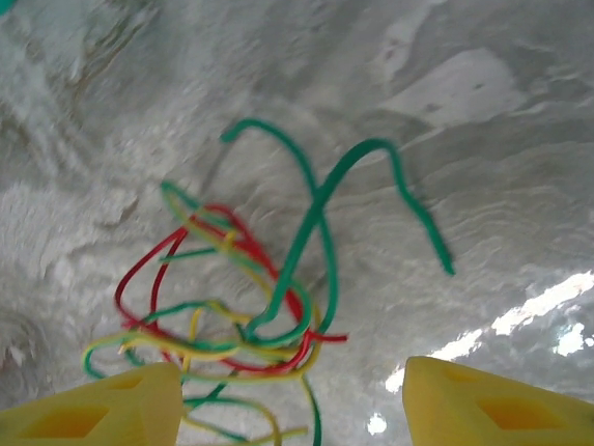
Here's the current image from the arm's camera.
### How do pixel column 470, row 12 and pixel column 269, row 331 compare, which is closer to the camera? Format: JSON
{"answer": "pixel column 470, row 12"}

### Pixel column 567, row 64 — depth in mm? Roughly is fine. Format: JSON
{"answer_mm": 103}

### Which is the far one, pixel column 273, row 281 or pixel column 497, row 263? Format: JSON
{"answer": "pixel column 273, row 281"}

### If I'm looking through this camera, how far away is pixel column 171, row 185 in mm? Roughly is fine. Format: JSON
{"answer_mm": 177}

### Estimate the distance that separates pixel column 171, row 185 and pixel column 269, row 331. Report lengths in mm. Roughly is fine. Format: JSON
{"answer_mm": 78}

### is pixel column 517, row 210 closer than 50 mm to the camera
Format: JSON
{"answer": false}

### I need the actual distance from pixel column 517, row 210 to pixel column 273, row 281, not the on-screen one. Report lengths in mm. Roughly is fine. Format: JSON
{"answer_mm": 94}

